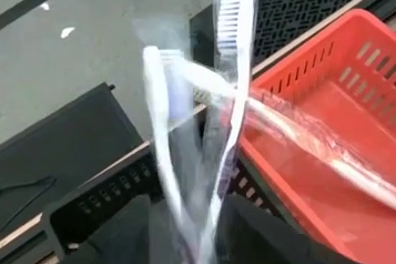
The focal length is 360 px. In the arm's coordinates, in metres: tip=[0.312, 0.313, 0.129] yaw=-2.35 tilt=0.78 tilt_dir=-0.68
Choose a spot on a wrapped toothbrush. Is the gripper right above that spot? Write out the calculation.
Wrapped toothbrush: at (182, 185)
Spot straight below the gripper: (187, 245)
Gap right in the image ~ -0.001 m
Gap up in the image ~ 0.028 m
Image right, in the arm's axes = (cos(yaw), sin(yaw)) = (cos(-2.35), sin(-2.35)) = (-0.703, -0.711)
Image up, in the arm's axes = (-sin(yaw), cos(yaw)) = (0.711, -0.703)
Move = gap right * image right + gap up * image up = -0.001 * (-0.703, -0.711) + 0.028 * (0.711, -0.703) = (0.021, -0.019) m
Target = tip + move = (0.312, 0.313) + (0.021, -0.019) = (0.333, 0.294) m
Distance to move = sqrt(0.021**2 + (-0.019)**2) = 0.028 m
Lined up (within 0.02 m)? 0.028 >= 0.02, so no
